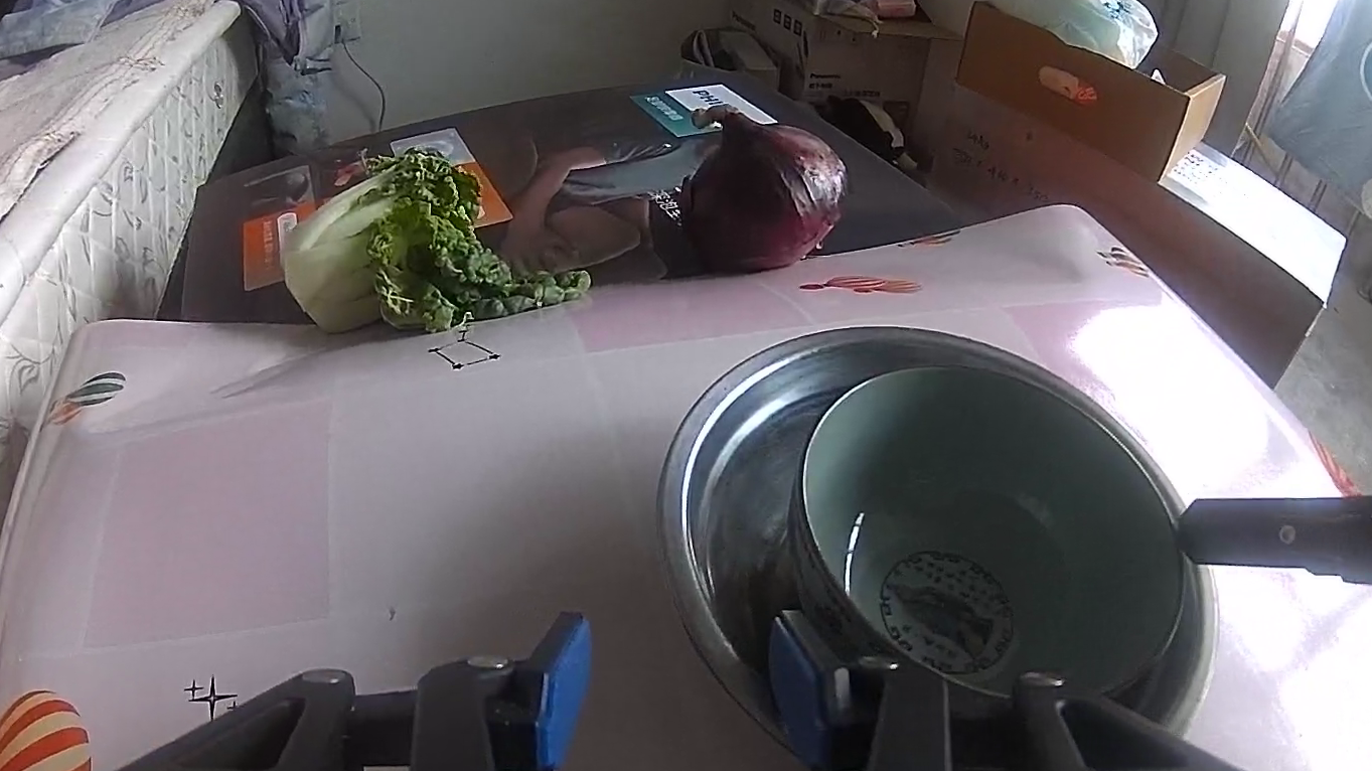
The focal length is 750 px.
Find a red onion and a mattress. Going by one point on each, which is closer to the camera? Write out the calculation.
Red onion: pixel (764, 201), depth ≈ 39.3 cm
Mattress: pixel (88, 247), depth ≈ 47.8 cm
Comparison: 39.3 < 47.8
Answer: red onion
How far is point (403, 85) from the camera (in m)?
1.403
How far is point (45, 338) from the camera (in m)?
0.401
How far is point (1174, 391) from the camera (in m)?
0.318
